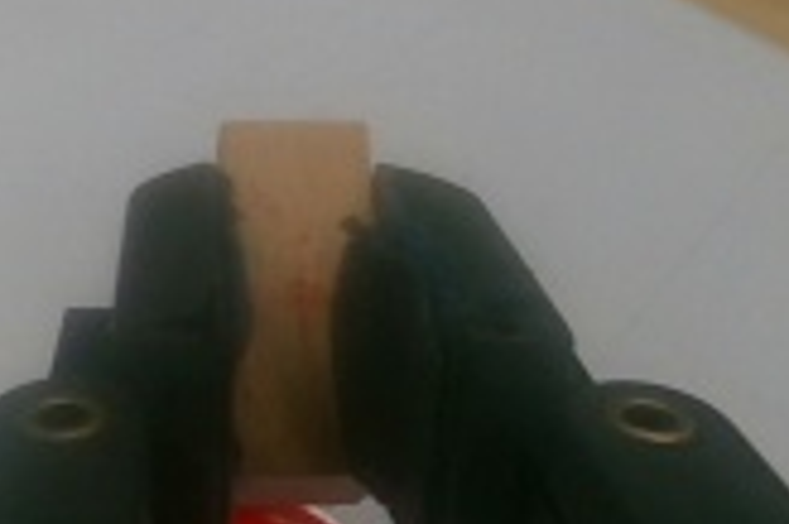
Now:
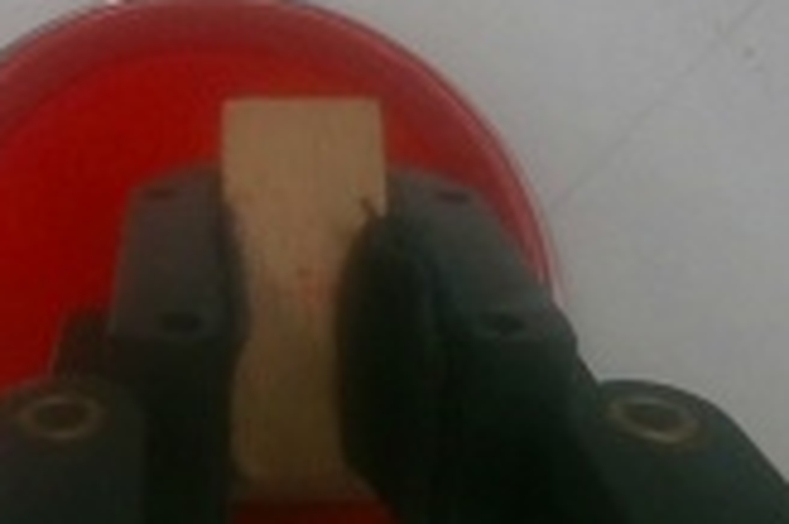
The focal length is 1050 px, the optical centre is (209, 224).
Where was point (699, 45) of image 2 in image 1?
hidden
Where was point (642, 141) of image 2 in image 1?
out of view
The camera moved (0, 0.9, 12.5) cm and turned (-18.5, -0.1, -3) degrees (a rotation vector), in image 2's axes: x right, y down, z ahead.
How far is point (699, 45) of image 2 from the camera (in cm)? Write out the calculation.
In image 1: hidden, so can't triangulate
Estimated depth ≈ 15.3 cm
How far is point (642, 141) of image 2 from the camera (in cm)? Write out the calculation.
In image 1: out of view, so can't triangulate
Estimated depth ≈ 14.6 cm
